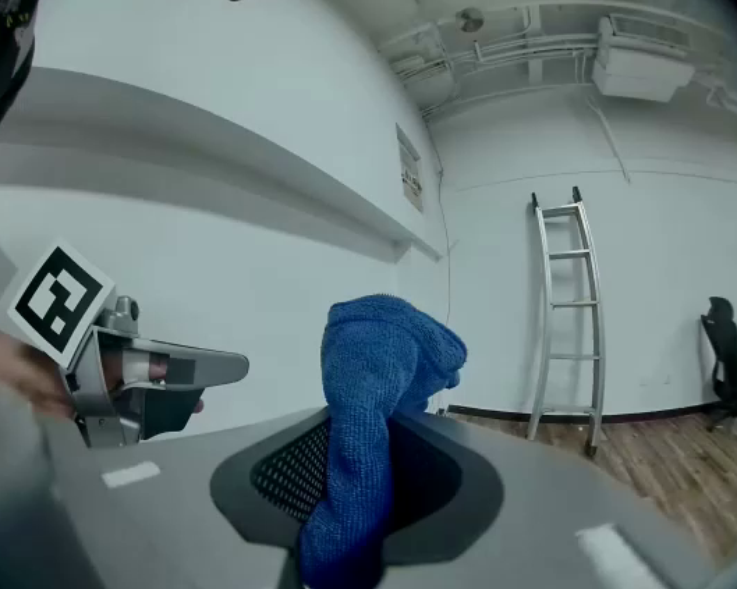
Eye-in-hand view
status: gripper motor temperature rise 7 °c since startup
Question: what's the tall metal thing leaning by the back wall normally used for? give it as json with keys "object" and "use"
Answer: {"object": "ladder", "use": "climbing up to reach high places"}

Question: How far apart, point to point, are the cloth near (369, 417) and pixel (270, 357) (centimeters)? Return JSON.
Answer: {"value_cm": 58.2}

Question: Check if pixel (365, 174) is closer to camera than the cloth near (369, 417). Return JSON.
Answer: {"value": false}

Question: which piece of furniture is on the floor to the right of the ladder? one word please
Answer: chair

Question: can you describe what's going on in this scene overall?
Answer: a blue cloth is held up close to the camera in a mostly bare room with white walls and a wood-look floor. on the left, a hand is holding a grey device with a black and white square marker on it. in the background there's a metal ladder, part of a black chair and some pipes along the ceiling.

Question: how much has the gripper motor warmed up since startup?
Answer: 7 °c

